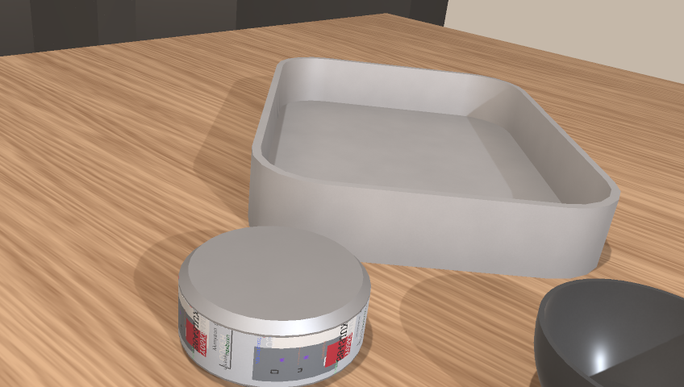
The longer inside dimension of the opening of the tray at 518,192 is 278 millimeters.
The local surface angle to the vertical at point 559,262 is 0 degrees.
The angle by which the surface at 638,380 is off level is 51 degrees.
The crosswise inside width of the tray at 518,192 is 213 millimeters.
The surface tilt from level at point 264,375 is 90 degrees.
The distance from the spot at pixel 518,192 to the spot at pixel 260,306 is 270 millimeters.
